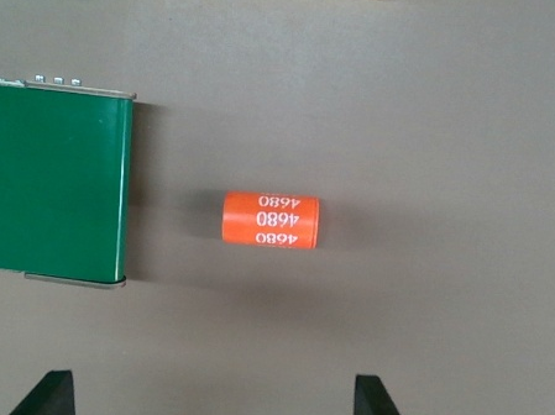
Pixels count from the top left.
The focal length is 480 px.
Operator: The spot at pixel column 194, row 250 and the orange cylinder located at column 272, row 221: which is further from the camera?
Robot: the spot at pixel column 194, row 250
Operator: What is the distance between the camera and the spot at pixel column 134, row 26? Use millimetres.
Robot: ~406 mm
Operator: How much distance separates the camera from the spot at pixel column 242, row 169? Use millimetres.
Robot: ~431 mm
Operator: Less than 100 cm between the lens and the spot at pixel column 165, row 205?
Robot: yes
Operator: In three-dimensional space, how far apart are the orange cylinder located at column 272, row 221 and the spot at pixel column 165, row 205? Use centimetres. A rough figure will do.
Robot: ~11 cm
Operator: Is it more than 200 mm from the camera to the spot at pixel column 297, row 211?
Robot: yes
